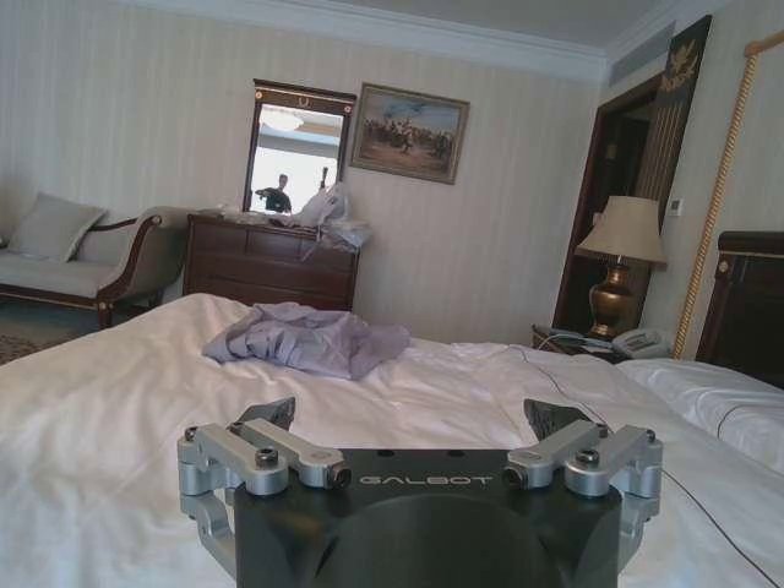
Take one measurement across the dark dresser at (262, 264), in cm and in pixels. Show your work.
True size ≈ 112.8 cm
Edge pixels: (188, 255), (355, 276)
Size in the image = √((355 − 188)² + (276 − 255)²) = 168 px
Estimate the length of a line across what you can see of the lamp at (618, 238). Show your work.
True size ≈ 58.1 cm
Edge pixels: (614, 196), (627, 311)
Size in the image = √((627 − 614)² + (311 − 196)²) = 116 px
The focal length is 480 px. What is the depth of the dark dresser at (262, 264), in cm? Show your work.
Depth = focal length × true size ÷ size in the image = 480 × 112.8 ÷ 168 = 322.3 cm
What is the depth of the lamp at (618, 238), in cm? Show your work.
Depth = focal length × true size ÷ size in the image = 480 × 58.1 ÷ 116 = 240.4 cm
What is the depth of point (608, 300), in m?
2.40
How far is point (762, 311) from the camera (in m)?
1.71
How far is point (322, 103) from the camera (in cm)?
347.0
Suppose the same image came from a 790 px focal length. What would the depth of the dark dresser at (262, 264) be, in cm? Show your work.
Depth = focal length × true size ÷ size in the image = 790 × 112.8 ÷ 168 = 530.4 cm
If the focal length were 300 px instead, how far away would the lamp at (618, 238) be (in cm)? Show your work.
Depth = focal length × true size ÷ size in the image = 300 × 58.1 ÷ 116 = 150.3 cm
